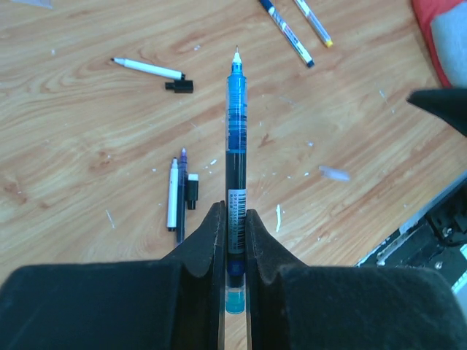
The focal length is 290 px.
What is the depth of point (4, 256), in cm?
27.5
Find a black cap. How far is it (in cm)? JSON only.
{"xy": [180, 87], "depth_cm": 34.1}
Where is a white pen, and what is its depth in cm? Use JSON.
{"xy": [128, 63], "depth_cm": 33.2}
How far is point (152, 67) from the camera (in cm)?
33.8
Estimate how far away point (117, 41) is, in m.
0.340
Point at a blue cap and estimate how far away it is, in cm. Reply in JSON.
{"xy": [234, 297], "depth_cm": 13.2}
